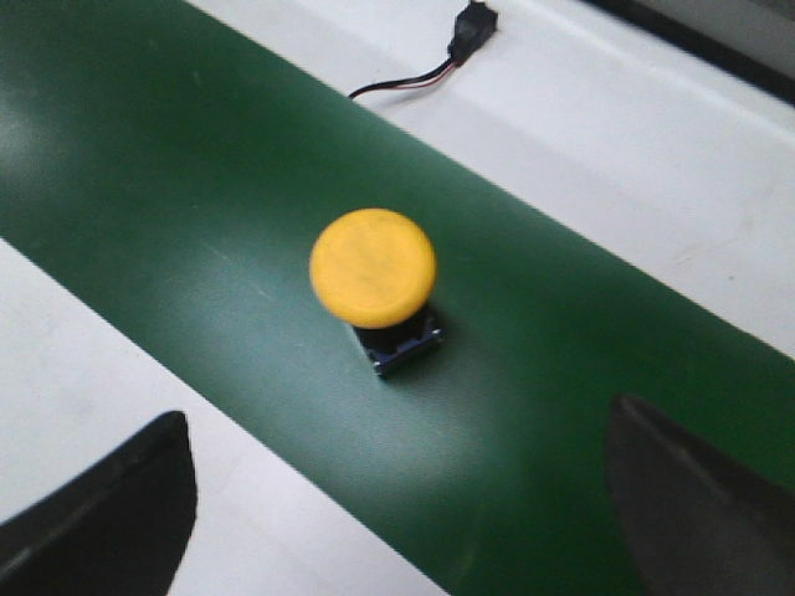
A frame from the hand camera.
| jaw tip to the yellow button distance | 6.7 centimeters |
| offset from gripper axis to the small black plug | right: 4.5 centimeters, up: 8.7 centimeters |
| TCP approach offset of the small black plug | 30.6 centimeters |
